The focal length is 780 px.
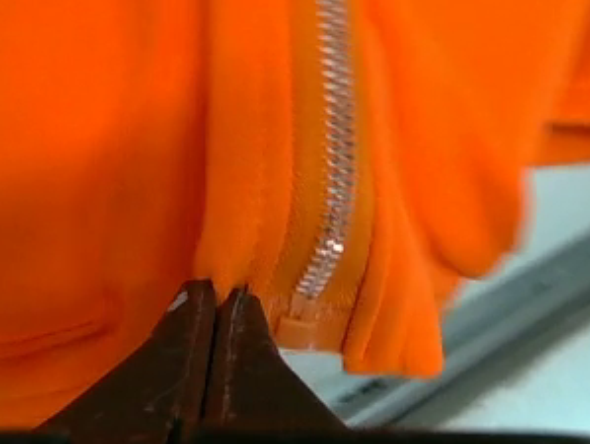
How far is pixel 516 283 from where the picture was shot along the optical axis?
32.5 cm

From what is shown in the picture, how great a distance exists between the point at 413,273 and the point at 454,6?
11.0 cm

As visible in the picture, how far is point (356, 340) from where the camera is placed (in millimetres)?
171

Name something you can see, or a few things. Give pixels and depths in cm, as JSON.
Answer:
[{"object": "pale zipper", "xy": [322, 36], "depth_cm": 16.7}]

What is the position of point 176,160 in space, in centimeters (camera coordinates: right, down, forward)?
(-2.8, -1.5, 18.3)

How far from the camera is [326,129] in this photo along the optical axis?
16.0cm

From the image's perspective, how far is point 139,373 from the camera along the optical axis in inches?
3.85

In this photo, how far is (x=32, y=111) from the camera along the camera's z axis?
0.618 feet

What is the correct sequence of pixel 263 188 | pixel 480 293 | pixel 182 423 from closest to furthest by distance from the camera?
pixel 182 423 → pixel 263 188 → pixel 480 293

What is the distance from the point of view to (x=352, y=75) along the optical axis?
16.6cm

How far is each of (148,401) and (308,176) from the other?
0.078m

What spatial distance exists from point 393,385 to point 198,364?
199 millimetres

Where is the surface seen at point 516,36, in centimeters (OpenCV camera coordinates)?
(7.1, -6.0, 25.5)

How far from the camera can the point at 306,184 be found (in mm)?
157

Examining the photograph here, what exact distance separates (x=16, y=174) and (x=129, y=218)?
30 millimetres

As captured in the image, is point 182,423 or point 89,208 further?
point 89,208

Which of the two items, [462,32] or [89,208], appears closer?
[89,208]

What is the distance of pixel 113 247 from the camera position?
0.623 ft
